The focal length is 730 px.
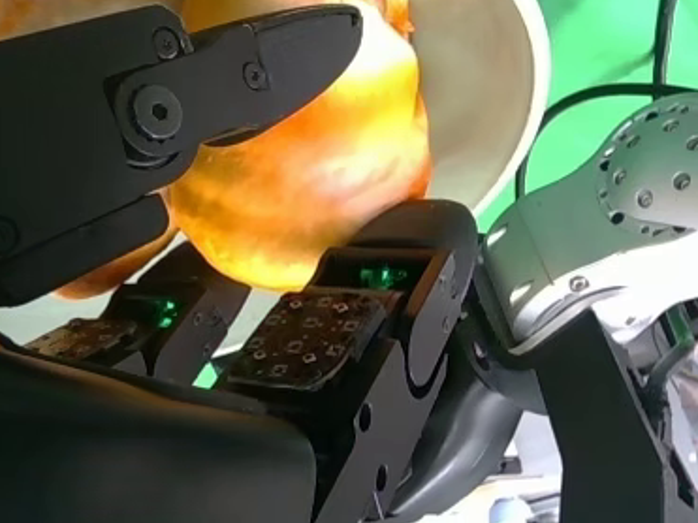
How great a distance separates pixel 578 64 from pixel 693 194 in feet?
0.350

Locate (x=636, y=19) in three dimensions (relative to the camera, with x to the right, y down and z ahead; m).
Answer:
(0.120, -0.101, 0.305)

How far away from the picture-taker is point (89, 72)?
7.7 cm

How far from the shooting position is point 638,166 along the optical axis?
0.815 feet

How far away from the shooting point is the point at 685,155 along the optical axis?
0.773 feet

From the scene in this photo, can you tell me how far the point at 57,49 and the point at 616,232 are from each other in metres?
0.211

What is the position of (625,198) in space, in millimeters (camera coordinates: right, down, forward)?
(93, -21, 250)

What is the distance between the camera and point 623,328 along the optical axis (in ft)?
0.838

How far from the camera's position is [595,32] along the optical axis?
0.986 ft

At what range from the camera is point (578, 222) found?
10.32 inches

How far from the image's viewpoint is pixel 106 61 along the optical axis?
78 millimetres

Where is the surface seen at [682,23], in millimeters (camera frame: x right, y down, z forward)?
(157, -113, 348)

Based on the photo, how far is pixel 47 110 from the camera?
74mm

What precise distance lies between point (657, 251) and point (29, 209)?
0.687 feet

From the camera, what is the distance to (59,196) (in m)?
0.076
